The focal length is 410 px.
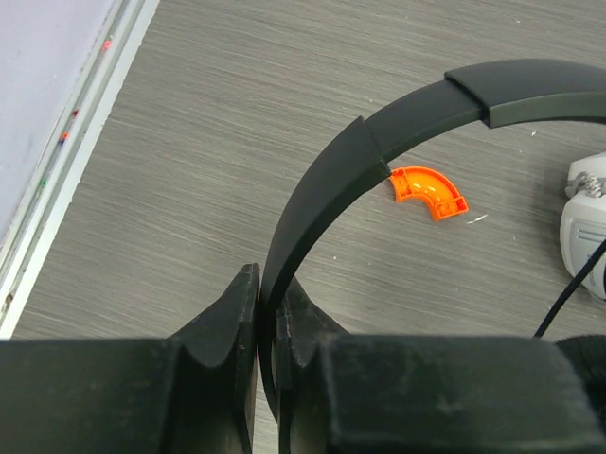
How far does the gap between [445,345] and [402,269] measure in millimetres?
411

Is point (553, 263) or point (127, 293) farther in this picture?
point (553, 263)

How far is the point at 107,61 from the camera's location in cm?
48.4

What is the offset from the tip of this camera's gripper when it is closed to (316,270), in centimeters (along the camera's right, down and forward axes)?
(2.8, 2.7, 28.0)

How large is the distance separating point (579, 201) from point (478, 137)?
128mm

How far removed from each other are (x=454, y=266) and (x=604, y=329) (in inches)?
6.27

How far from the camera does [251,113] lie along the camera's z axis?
463 millimetres

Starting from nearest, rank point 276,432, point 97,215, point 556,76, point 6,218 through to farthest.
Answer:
point 556,76 < point 276,432 < point 97,215 < point 6,218

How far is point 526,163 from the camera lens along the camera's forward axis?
1.541 feet

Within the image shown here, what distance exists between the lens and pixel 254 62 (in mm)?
477

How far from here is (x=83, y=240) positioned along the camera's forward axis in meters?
0.42

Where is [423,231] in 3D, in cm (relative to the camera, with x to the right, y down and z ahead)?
(12.7, 0.5, 44.5)

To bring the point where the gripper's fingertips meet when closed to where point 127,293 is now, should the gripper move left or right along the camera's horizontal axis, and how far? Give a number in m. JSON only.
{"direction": "left", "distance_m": 0.168}

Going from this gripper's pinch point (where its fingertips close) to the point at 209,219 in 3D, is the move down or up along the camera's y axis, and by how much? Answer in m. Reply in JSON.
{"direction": "up", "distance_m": 0.026}

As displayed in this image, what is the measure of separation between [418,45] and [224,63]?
9.07 inches

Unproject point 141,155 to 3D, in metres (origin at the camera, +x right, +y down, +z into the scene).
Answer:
(-0.180, -0.080, 0.443)

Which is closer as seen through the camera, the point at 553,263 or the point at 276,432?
the point at 276,432

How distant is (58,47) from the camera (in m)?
0.46

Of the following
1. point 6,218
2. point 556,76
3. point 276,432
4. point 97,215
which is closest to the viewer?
point 556,76

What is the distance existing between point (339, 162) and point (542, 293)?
1.379 feet

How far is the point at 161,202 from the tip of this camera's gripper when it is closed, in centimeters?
32.0

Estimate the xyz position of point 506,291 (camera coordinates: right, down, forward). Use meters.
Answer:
(0.208, 0.067, 0.436)

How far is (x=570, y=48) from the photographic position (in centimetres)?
50.5

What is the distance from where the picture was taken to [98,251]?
41.7 centimetres

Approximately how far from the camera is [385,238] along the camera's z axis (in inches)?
17.34

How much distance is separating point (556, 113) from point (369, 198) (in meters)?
0.36

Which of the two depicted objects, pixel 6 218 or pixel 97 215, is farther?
pixel 6 218
